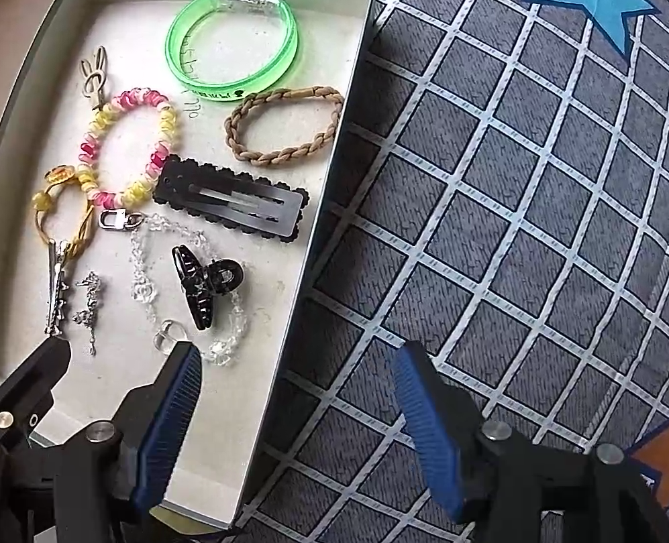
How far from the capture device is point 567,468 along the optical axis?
7.2 cm

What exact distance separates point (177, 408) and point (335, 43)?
20.3 centimetres

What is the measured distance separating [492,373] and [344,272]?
96 millimetres

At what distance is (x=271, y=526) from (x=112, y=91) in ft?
0.925

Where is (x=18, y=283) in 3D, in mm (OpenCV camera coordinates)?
(-207, 11, 214)

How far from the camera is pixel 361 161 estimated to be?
0.209m

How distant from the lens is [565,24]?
0.203m

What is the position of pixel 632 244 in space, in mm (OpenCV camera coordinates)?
(179, -13, 199)

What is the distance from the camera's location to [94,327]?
21.0 cm

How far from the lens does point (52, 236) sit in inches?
8.37

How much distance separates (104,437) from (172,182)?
0.516 feet

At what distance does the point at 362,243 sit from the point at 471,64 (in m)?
0.123

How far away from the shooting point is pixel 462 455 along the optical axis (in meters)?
0.076

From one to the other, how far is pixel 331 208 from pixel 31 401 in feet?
0.534

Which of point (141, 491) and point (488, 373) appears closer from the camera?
point (141, 491)

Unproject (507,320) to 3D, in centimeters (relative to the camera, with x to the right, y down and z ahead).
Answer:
(9.2, 2.7, 20.4)

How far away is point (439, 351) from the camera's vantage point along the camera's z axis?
206 mm

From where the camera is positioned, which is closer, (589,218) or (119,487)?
(119,487)

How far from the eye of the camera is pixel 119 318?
8.24 inches

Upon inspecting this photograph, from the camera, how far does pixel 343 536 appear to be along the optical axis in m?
0.207
